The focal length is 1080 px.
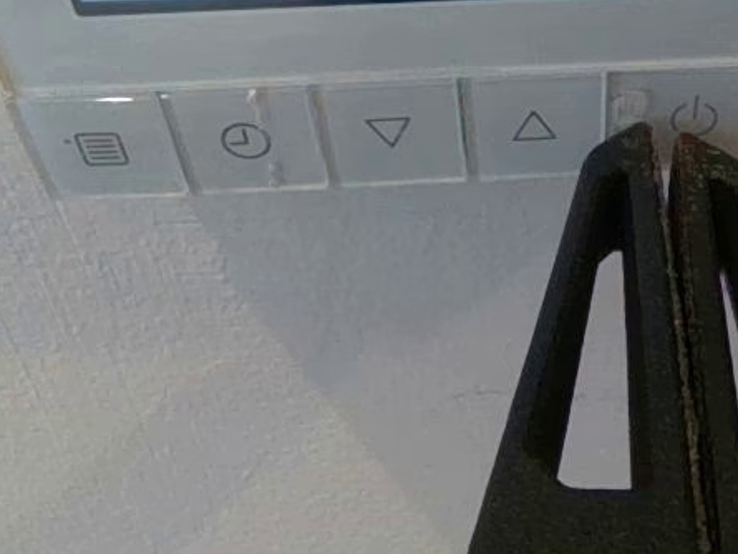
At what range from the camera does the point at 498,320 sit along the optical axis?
163 mm

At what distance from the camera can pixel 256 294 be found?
6.46 inches

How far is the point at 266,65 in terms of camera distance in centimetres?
11.3

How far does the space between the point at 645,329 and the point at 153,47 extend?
0.06 metres

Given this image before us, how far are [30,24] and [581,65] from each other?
0.05 metres

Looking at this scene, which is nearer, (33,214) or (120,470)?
(33,214)

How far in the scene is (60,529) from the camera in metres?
0.21

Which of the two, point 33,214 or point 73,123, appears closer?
point 73,123

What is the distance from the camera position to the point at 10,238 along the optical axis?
16.0cm

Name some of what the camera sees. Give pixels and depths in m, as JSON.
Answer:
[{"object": "power button", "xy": [717, 108], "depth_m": 0.111}]

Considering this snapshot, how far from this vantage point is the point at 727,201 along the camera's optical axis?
0.11 meters

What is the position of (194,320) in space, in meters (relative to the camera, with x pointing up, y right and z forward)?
(-0.006, -0.025, 0.169)

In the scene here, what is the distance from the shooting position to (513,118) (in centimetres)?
11.5

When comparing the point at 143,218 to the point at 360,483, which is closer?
the point at 143,218

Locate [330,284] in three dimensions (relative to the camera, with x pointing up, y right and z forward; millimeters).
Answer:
(-1, -5, 162)

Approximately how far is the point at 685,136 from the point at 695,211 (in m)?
0.01

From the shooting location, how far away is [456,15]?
10.6cm
